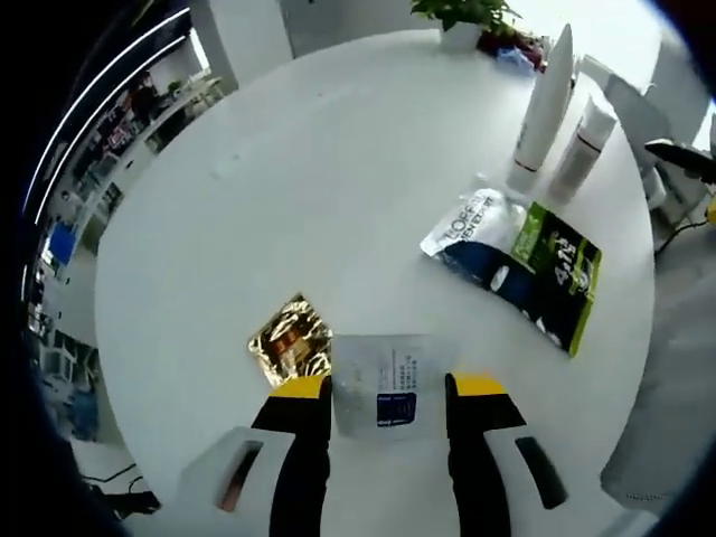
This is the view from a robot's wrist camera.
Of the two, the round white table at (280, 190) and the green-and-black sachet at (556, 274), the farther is the round white table.
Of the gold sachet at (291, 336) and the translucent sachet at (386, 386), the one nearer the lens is the translucent sachet.
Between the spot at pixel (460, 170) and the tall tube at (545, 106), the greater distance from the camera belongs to the spot at pixel (460, 170).
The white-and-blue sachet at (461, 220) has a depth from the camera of nineteen centimetres.
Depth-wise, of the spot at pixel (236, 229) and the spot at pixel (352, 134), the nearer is the spot at pixel (236, 229).
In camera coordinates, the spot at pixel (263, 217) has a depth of twenty-two centimetres.
